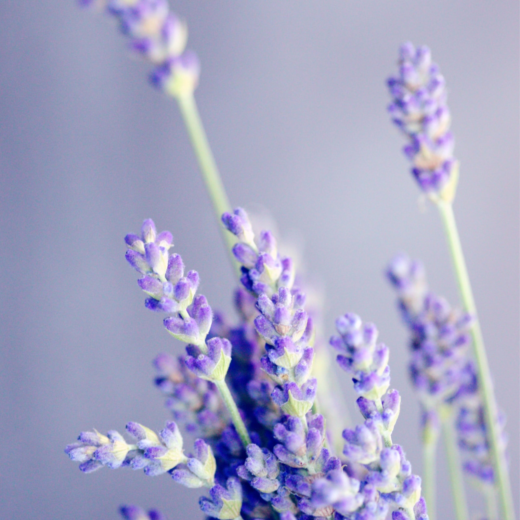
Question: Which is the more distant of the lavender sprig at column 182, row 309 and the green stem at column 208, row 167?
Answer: the green stem

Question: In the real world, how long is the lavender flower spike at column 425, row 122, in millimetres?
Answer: about 40 millimetres

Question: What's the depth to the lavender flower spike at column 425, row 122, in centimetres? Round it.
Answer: about 21 centimetres

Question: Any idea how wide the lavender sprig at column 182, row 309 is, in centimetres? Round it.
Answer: about 1 centimetre

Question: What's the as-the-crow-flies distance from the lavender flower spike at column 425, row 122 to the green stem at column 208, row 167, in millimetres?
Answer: about 59 millimetres

